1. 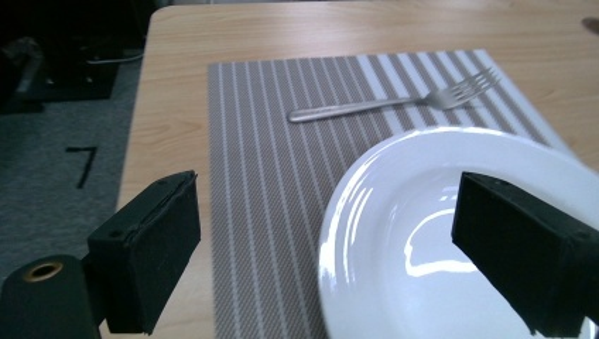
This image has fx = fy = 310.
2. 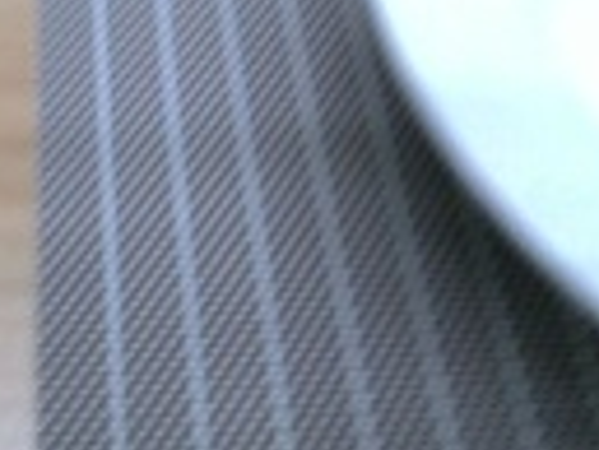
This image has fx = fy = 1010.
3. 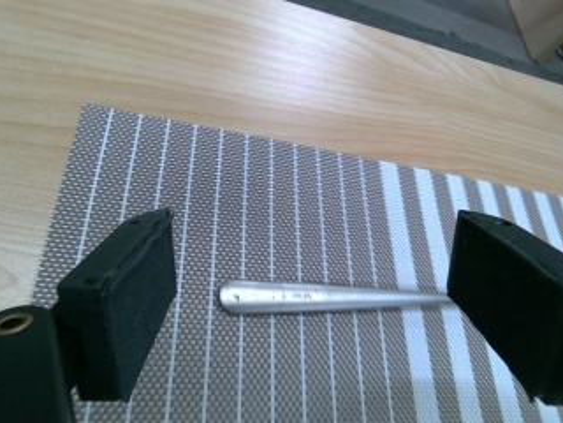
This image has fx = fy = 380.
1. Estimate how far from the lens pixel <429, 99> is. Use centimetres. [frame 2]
Estimated at 15.1 cm.
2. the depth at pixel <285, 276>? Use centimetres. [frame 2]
Looks like 17.7 cm.
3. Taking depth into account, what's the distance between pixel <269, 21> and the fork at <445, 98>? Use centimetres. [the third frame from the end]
Somewhere around 21.2 cm.
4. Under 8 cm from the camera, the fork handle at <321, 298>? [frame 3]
no
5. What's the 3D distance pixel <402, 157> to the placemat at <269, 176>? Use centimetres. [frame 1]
The distance is about 9.6 cm.
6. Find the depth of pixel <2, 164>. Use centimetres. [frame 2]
The depth is 18.5 cm.
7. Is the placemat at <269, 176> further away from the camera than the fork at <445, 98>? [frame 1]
no
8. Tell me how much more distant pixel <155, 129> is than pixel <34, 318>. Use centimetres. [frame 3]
It's 11.8 cm farther away.
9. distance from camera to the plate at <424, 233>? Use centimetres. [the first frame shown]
That's 20.0 cm.
